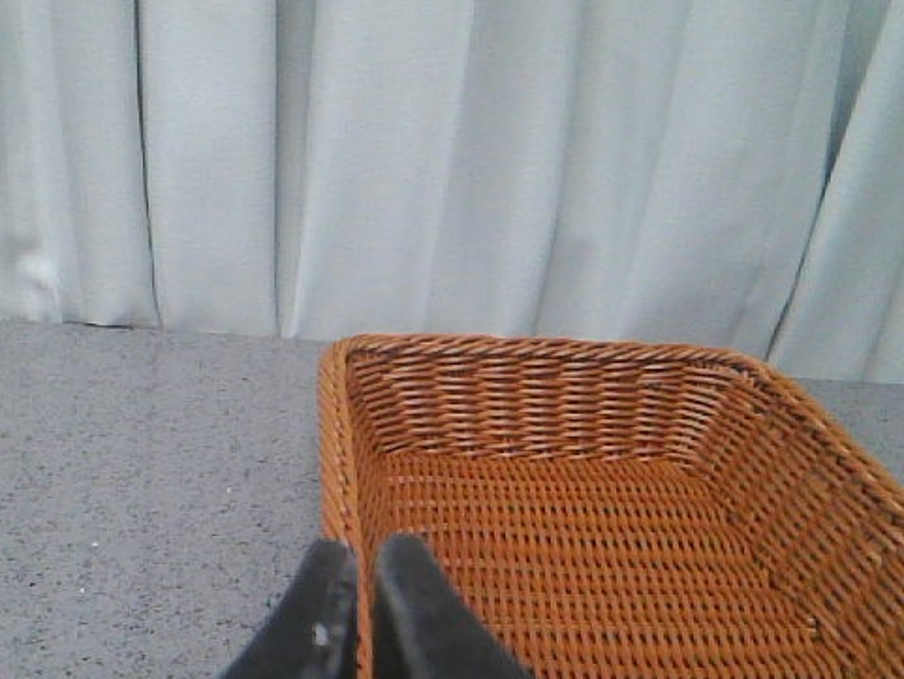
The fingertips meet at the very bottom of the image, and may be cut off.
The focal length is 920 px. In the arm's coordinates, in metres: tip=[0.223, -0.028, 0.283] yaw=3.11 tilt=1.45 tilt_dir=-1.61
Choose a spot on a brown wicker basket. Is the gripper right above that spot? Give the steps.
Brown wicker basket: at (673, 536)
Where the gripper would land: below the picture
Error right in the picture ~ 0.171 m
Error up in the picture ~ 0.268 m
Picture right, in the arm's axes = (cos(yaw), sin(yaw)) = (cos(3.11), sin(3.11)) = (-1.000, 0.032)
Picture up, in the arm's axes = (-sin(yaw), cos(yaw)) = (-0.032, -1.000)
Move = error right * picture right + error up * picture up = 0.171 * (-1.000, 0.032) + 0.268 * (-0.032, -1.000) = (-0.180, -0.263) m
Target = tip + move = (0.223, -0.028) + (-0.180, -0.263) = (0.043, -0.291) m
Length of the move = sqrt((-0.180)**2 + (-0.263)**2) = 0.319 m
Lined up (within 0.02 m)? 0.319 >= 0.02, so no
